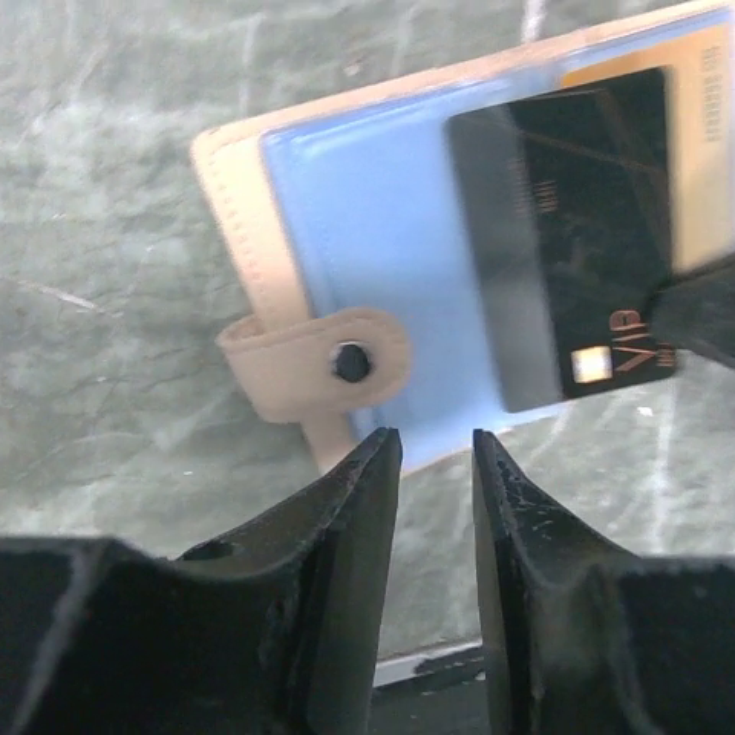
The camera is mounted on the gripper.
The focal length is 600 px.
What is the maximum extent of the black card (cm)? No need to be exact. 9 cm.
